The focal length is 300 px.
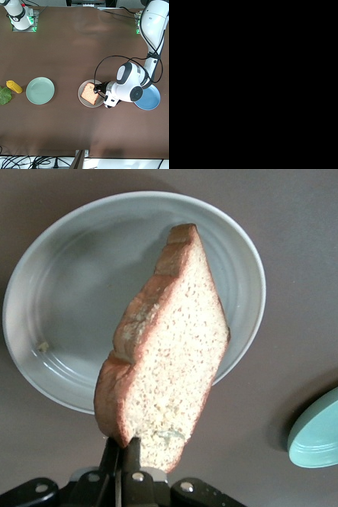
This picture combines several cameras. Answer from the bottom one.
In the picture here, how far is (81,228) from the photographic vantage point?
18.6 cm

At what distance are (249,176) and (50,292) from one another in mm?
157

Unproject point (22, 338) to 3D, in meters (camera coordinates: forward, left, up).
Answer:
(0.207, 0.107, -0.001)

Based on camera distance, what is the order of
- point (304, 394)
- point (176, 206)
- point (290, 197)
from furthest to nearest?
point (304, 394)
point (290, 197)
point (176, 206)

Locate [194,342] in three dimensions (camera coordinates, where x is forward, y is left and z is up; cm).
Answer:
(17.3, -1.4, -0.3)

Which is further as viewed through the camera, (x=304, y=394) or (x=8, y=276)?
(x=304, y=394)

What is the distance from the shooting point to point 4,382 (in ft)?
0.818

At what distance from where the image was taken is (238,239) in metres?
0.209

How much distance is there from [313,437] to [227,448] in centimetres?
13.5

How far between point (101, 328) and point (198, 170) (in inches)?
5.20

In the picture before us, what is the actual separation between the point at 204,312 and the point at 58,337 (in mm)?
120

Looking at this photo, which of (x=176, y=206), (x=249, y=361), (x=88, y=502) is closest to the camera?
(x=88, y=502)

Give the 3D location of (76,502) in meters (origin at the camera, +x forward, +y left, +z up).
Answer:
(0.093, 0.030, -0.054)

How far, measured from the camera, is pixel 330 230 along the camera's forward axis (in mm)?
249

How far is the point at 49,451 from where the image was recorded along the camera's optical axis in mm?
323

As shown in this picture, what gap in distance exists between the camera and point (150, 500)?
97 millimetres

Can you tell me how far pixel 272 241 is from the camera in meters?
0.240

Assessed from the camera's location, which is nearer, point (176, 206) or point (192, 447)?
point (176, 206)

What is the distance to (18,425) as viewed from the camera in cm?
28.6

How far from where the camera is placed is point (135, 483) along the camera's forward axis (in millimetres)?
111

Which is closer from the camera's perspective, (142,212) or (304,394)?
(142,212)

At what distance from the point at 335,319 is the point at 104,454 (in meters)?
0.278

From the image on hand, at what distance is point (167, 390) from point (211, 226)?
117mm
